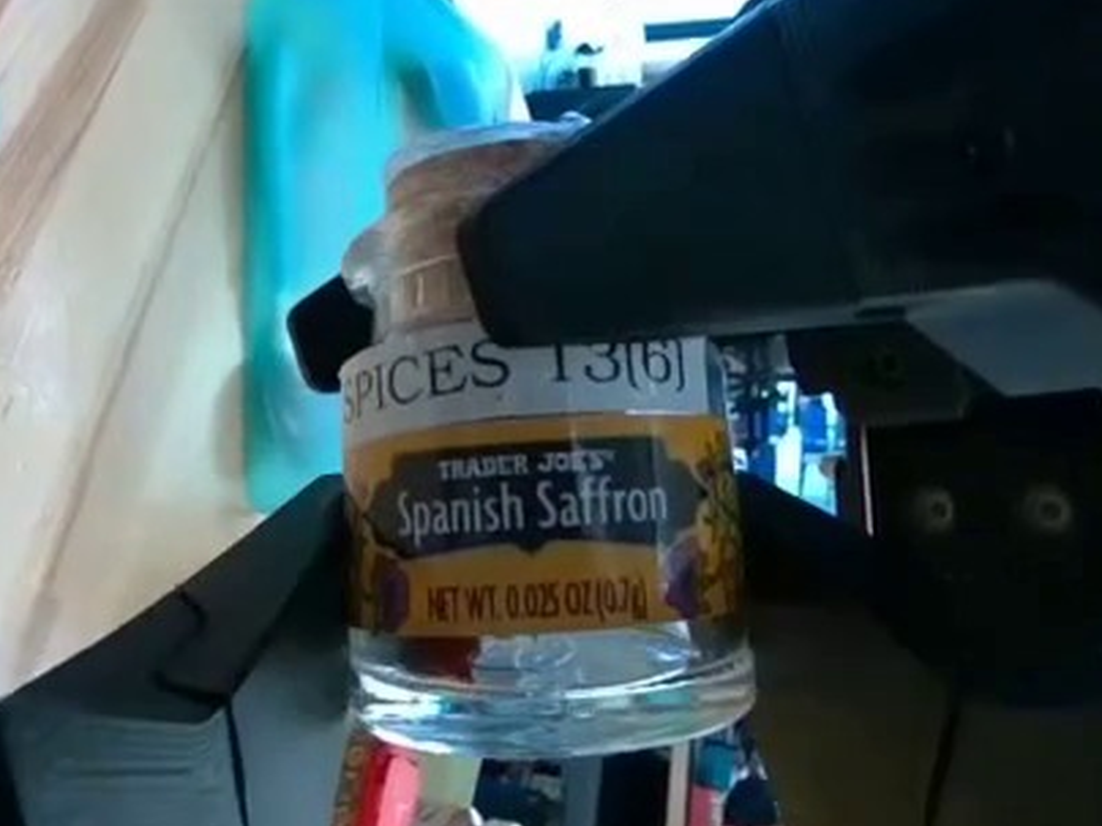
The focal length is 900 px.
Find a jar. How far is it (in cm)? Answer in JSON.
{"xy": [546, 625], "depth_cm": 8.0}
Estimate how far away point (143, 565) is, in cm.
33.2
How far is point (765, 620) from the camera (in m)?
0.089
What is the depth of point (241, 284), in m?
0.388
